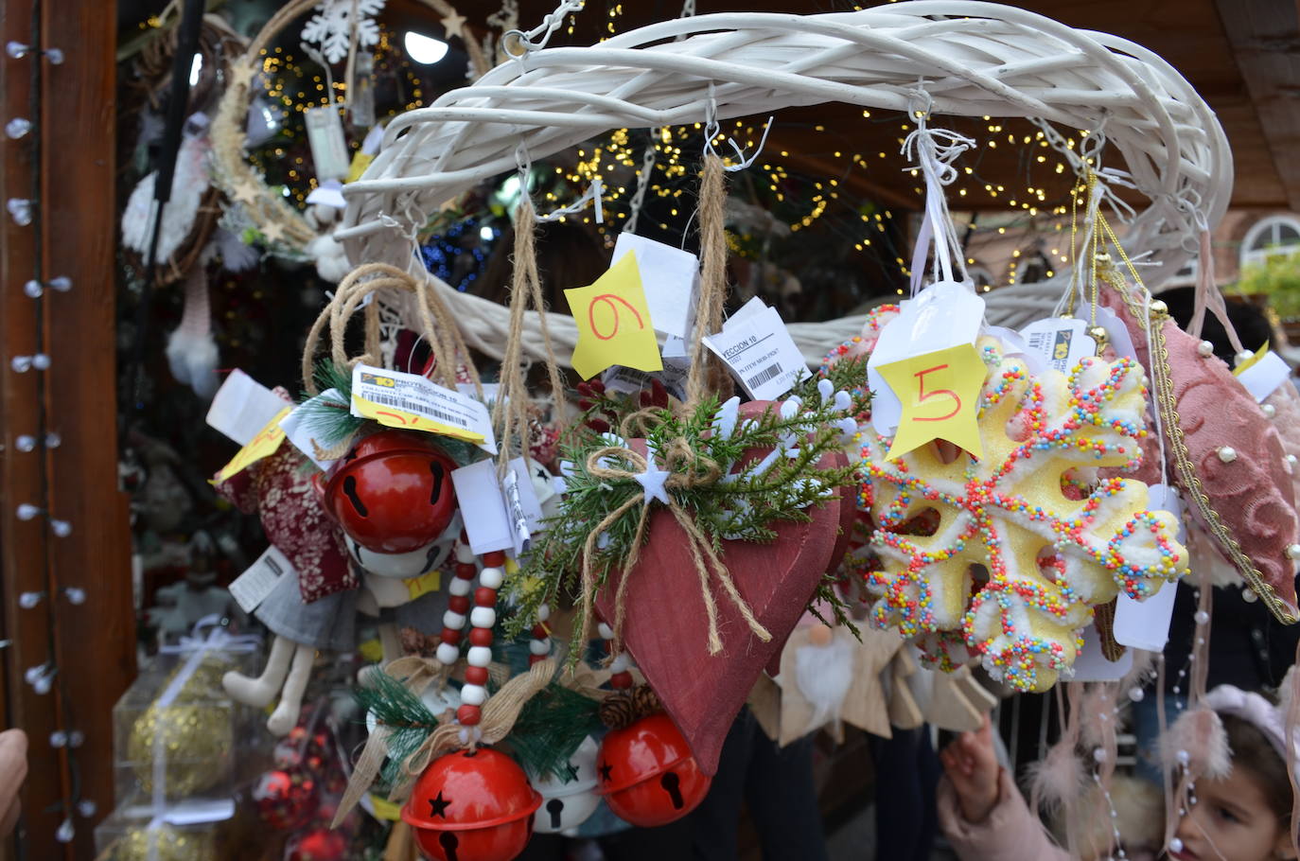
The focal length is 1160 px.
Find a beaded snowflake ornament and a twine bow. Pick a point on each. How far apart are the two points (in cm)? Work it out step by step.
Beaded snowflake ornament: at (1019, 521), depth ≈ 56.1 cm
Twine bow: at (697, 541), depth ≈ 56.6 cm
Difference in the image plane ≈ 15.5 cm
Depth difference = 56.6 - 56.1 = 0.5 cm
Straight-line distance = sqrt(difference in the image plane^2 + depth difference^2) = sqrt(15.5^2 + 0.5^2) = 15.5 cm
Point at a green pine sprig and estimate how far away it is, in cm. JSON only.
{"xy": [705, 502], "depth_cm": 56.5}
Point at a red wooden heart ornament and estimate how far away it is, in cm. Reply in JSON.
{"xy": [685, 618], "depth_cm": 56.6}
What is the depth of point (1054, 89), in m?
0.577
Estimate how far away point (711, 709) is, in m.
0.550
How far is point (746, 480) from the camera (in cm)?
55.6
